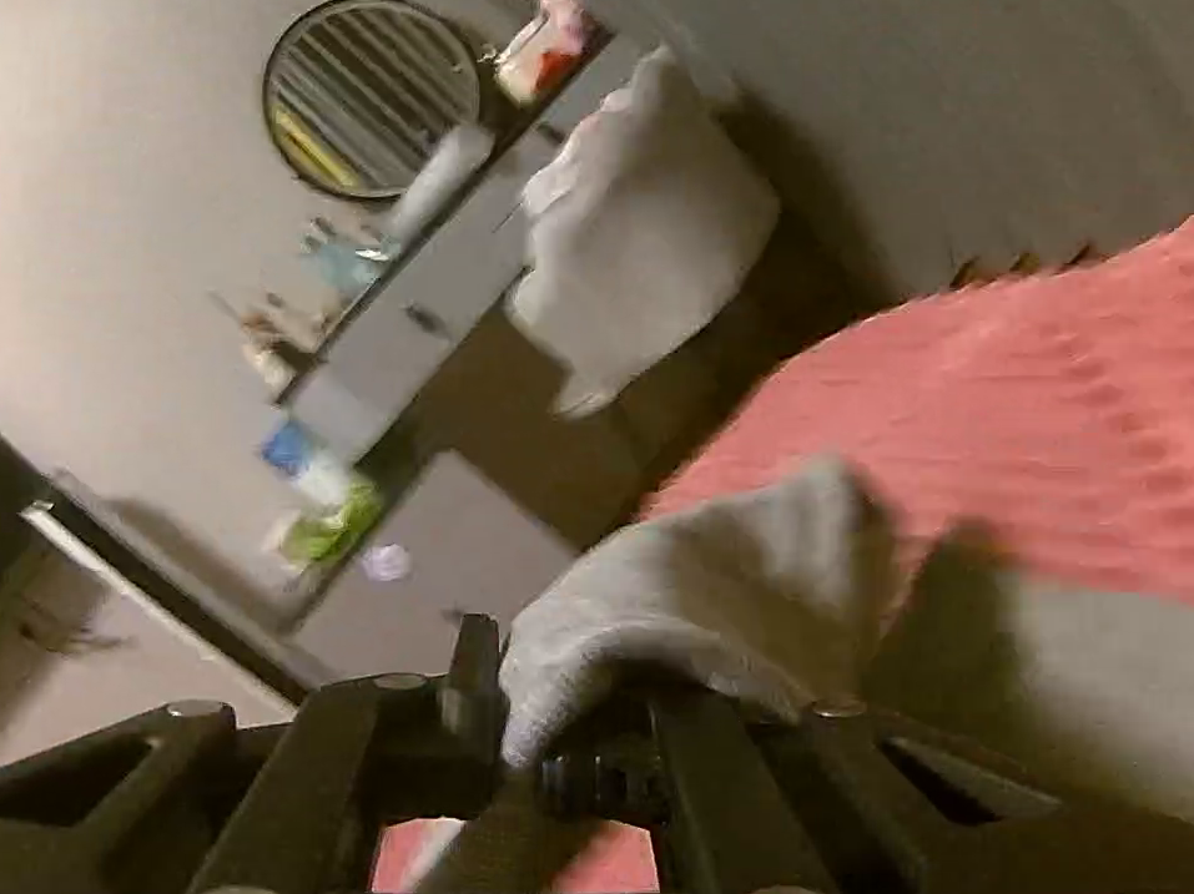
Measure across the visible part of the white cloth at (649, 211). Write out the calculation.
Actual span ≈ 44.1 cm
Opposite edges: (513, 319), (732, 146)
Apparent span = √((732 − 513)² + (319 − 146)²) = 279 px
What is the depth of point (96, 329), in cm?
177.8
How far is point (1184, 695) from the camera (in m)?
0.20
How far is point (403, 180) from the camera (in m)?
1.89
